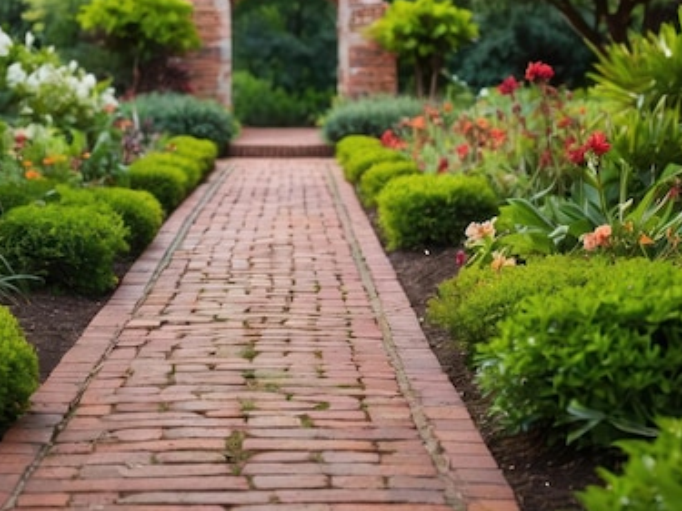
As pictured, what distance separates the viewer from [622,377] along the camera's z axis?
428 cm

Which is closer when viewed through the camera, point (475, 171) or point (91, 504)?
point (91, 504)

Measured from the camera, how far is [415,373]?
5.95 m

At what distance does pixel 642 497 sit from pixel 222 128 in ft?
54.8

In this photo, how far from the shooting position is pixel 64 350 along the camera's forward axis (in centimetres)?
643

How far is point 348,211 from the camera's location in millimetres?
12219

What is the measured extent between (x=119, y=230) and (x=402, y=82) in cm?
1715

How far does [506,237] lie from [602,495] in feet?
14.1

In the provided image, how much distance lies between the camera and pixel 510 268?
6.51 meters

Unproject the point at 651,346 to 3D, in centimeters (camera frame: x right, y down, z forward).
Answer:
(95, 28, 436)

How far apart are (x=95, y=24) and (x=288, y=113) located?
24.5 ft

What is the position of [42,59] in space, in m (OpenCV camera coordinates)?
(-2.88, -1.90, 13.43)

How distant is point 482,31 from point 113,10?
7524 mm

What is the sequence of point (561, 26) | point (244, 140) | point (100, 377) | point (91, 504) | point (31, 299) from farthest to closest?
point (561, 26), point (244, 140), point (31, 299), point (100, 377), point (91, 504)

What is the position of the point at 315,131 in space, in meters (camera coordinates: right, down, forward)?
(-0.45, -2.20, 24.97)

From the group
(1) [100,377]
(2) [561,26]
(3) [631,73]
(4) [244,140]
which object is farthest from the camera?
(2) [561,26]

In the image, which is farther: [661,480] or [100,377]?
[100,377]

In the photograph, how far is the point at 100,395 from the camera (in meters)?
5.53

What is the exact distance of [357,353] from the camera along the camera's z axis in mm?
6357

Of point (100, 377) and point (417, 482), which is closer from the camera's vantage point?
point (417, 482)

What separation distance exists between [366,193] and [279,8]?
20.0 m

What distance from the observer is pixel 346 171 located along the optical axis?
15.2 meters

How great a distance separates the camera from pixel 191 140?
54.6 feet
